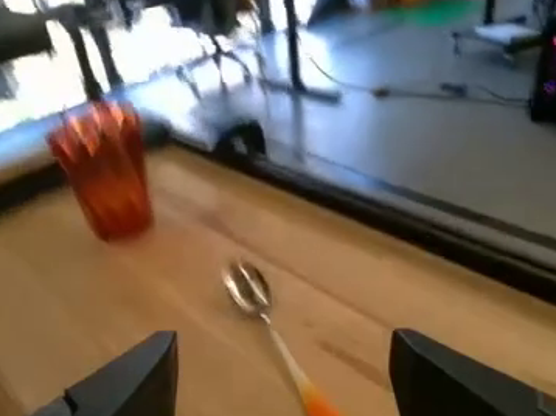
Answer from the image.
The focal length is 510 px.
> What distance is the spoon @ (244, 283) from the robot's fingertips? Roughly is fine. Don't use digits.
Thirty centimetres.
